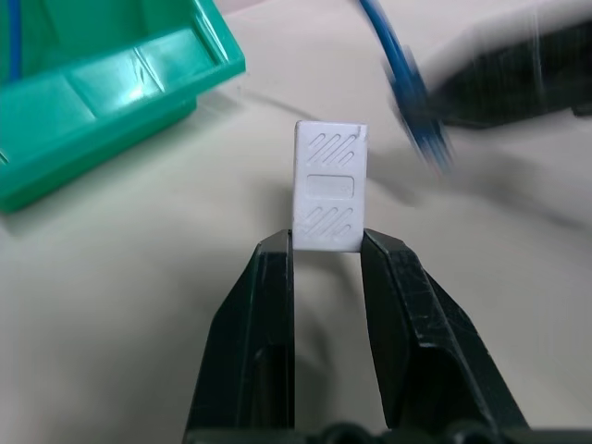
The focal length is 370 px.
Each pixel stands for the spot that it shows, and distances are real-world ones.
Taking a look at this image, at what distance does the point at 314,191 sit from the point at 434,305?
46 mm

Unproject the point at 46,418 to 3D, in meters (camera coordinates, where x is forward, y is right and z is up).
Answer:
(0.088, -0.060, -0.047)

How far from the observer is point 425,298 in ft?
0.222

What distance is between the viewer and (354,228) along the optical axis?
100mm

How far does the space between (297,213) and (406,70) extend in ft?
0.219

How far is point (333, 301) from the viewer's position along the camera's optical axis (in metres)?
0.112

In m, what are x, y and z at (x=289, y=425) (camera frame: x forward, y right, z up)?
(0.065, -0.001, -0.036)

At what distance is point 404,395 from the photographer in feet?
0.213

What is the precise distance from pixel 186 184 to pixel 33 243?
59 mm

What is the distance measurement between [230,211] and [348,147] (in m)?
0.060

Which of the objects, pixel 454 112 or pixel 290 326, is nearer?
pixel 290 326

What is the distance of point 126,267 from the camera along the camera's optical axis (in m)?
0.121

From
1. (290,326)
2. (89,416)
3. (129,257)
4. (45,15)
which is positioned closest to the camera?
(290,326)

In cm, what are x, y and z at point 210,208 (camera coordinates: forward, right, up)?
(14.5, -3.3, 0.6)

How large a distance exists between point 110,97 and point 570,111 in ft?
0.507

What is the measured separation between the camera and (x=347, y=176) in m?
0.102

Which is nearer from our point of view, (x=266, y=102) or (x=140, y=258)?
(x=140, y=258)

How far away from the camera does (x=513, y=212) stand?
0.145 metres

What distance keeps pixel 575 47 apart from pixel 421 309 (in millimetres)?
92

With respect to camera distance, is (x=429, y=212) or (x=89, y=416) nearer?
(x=89, y=416)

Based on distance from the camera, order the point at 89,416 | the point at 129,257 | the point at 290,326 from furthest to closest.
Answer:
the point at 129,257
the point at 89,416
the point at 290,326

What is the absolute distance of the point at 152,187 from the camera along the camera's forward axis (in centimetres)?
15.2

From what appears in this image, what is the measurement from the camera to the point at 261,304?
0.068 m
